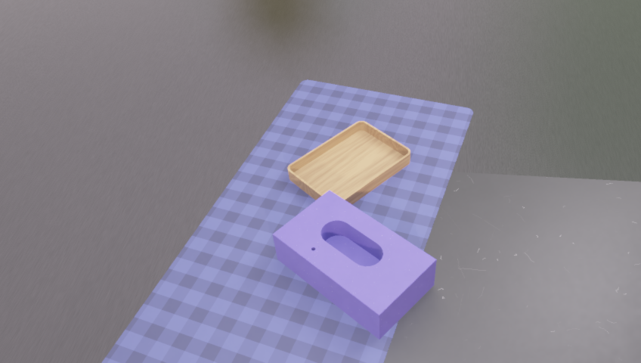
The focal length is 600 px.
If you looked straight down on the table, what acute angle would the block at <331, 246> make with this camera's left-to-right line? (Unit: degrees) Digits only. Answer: 45
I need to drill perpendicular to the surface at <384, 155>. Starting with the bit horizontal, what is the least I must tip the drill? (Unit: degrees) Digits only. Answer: 90
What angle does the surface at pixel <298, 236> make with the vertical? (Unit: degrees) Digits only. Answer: 90
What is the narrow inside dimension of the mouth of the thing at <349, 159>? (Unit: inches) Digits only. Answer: 4.2
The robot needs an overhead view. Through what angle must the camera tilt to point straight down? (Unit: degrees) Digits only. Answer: 46
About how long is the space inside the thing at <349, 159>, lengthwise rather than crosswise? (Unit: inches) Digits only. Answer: 6.0
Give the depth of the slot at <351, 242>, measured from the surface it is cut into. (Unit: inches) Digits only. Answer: 1.2
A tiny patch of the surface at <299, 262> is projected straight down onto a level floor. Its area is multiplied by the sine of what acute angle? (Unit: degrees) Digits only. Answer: 0
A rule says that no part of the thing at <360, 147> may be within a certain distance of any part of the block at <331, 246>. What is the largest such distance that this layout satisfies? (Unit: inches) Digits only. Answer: 0.2
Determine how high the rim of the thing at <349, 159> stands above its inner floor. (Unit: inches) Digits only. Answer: 0.7
